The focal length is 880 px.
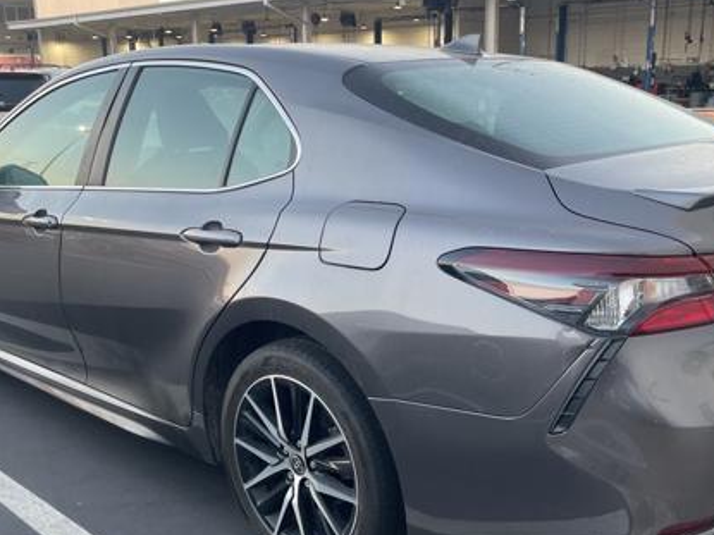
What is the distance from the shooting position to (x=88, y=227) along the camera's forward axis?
10.8 feet

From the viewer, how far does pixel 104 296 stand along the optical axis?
3.24 m

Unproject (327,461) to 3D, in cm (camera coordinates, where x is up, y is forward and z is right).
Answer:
(-57, 258, -9)

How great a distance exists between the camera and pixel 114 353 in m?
3.29

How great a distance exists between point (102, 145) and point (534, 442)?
2159 mm

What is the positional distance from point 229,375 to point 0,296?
1516 millimetres

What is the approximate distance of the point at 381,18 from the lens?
31667mm

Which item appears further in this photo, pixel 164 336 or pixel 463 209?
pixel 164 336

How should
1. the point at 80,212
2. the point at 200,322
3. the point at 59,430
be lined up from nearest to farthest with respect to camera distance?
the point at 200,322 → the point at 80,212 → the point at 59,430

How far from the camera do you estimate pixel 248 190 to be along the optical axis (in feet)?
9.14

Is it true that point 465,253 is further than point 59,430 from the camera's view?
No

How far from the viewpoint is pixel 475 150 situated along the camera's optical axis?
7.70ft

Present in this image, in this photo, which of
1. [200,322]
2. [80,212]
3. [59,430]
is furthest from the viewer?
[59,430]

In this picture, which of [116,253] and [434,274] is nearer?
[434,274]

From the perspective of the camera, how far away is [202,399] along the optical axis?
296 cm

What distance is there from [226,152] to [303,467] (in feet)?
3.50

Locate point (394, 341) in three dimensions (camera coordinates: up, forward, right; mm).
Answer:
(-190, 2247, 97)

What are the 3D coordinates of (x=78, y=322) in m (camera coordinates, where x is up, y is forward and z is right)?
(-0.21, 3.43, -1.07)

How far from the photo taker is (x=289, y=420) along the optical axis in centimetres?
268

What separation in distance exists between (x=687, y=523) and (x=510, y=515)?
1.37ft

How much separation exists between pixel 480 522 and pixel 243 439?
3.06ft

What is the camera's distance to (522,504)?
2122mm

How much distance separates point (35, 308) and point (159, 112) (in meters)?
1.02
